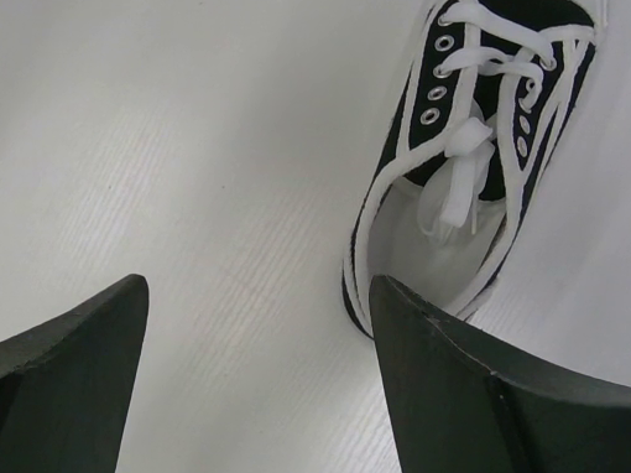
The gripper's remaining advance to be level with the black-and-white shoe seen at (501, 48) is 5.0 in.
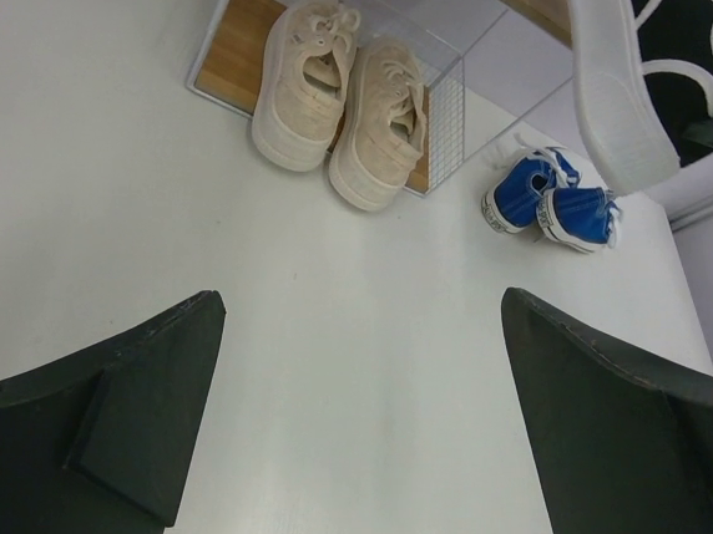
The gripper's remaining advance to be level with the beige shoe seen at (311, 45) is 14.7 in.
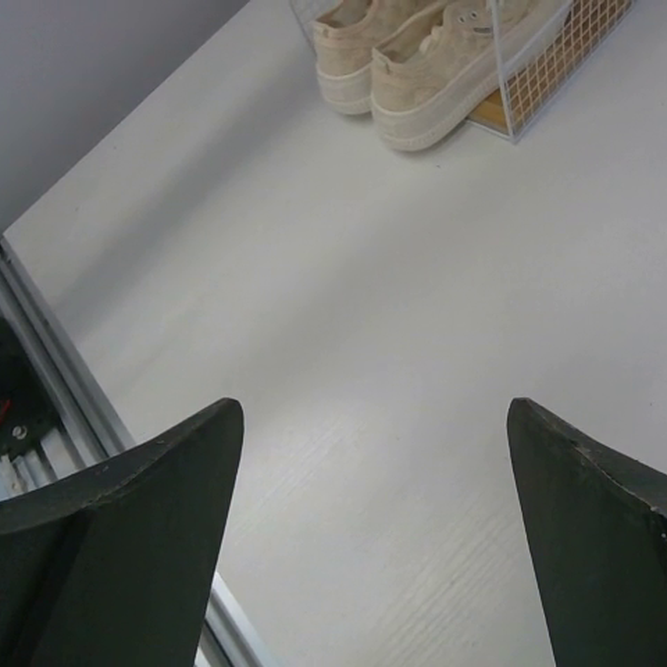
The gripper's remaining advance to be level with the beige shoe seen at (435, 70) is 16.6 in.
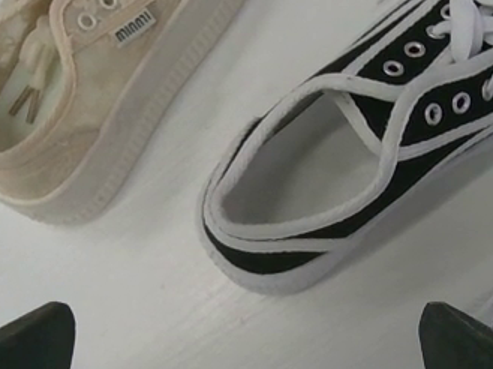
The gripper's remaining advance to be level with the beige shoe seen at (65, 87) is 5.9 in.
